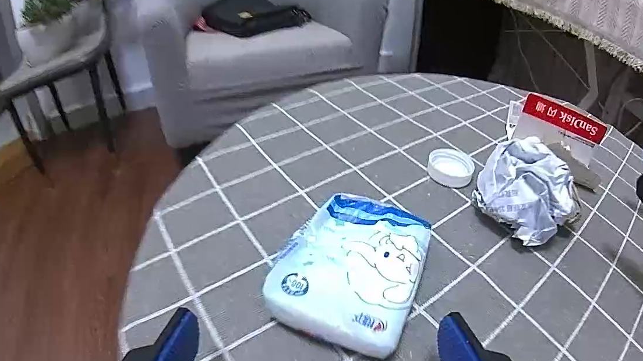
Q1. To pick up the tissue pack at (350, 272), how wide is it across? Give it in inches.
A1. 2.3

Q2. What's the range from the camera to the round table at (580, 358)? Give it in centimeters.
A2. 12.6

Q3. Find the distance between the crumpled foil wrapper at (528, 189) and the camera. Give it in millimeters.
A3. 162

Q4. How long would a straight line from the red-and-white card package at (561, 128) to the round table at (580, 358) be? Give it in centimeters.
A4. 18.0

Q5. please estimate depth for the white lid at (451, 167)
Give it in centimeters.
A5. 21.5

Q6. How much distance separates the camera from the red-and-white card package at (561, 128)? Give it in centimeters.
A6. 22.4

